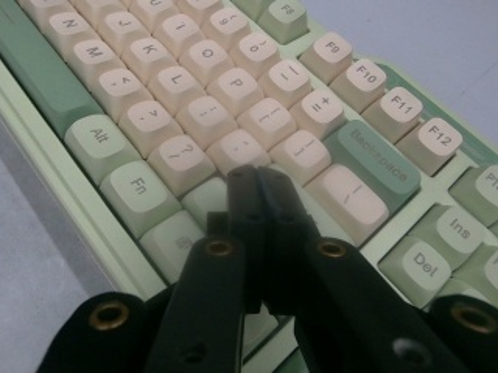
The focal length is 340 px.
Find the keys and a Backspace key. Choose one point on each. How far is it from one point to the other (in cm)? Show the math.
Keys: pixel (154, 86), depth ≈ 13.0 cm
Backspace key: pixel (371, 163), depth ≈ 12.2 cm
Gap across the image ≈ 8.5 cm
Depth gap = 13.0 - 12.2 = 0.8 cm
Distance = √(gap across the image² + depth gap²) = √(8.5² + 0.8²) = 8.5 cm
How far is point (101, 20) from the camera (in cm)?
14.1
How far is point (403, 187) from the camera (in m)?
0.119
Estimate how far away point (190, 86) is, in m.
0.130
